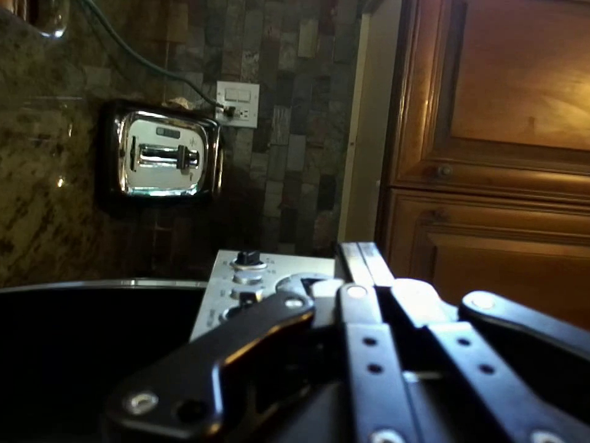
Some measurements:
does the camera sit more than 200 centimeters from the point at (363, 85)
no
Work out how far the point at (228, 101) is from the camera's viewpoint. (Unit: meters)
It's roughly 1.178 meters from the lens.
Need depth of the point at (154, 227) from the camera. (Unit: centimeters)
117.7 centimeters from the camera.
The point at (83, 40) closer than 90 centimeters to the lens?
yes
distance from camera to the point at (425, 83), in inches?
I'd say 32.9 inches.
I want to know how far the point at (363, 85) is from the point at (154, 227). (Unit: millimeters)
approx 648 millimeters
